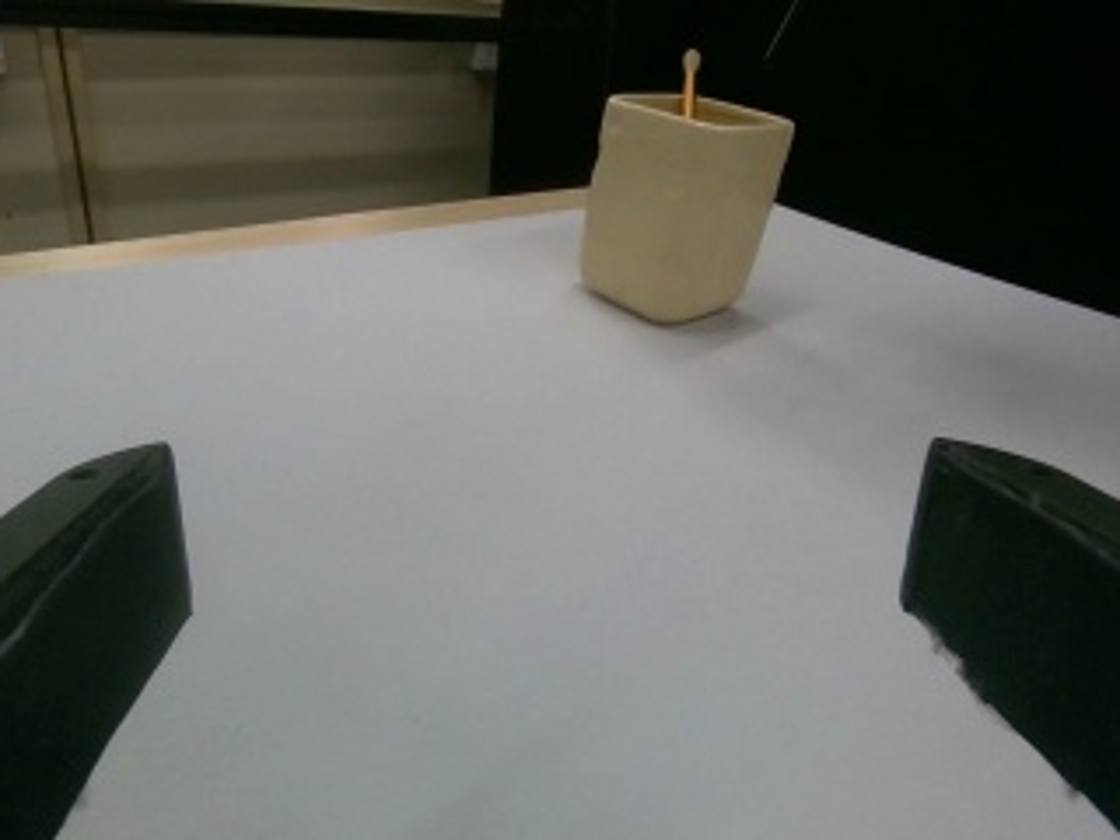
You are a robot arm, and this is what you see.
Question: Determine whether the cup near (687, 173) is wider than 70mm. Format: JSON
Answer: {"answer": true}

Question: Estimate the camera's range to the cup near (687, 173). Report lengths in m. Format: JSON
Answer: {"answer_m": 0.381}

